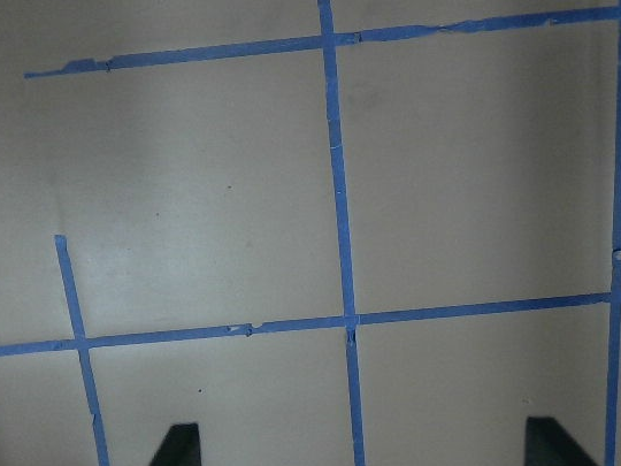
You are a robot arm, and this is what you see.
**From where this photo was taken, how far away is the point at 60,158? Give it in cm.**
about 45.6 cm

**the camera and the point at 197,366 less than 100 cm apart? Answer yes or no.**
yes

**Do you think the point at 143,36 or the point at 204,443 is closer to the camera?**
the point at 143,36

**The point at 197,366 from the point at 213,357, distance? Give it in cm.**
about 1.8 cm

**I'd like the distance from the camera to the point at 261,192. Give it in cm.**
about 45.9 cm

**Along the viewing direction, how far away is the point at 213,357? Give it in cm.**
about 49.3 cm

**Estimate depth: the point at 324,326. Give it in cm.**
about 48.5 cm

